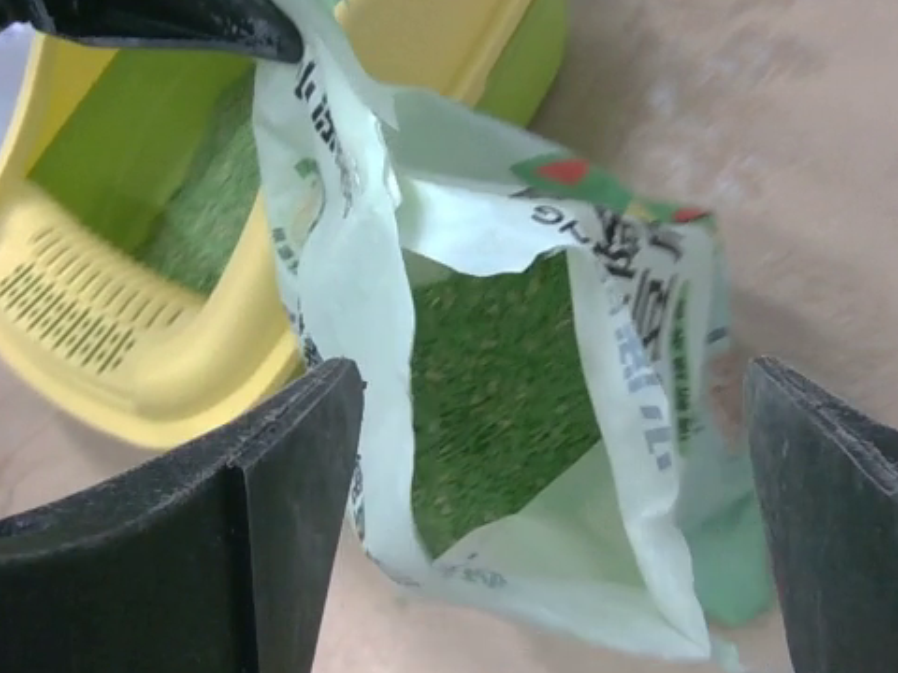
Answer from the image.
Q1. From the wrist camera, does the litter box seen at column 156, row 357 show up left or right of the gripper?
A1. I'd say left.

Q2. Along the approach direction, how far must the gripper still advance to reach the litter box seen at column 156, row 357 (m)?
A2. Close to 0.119 m.

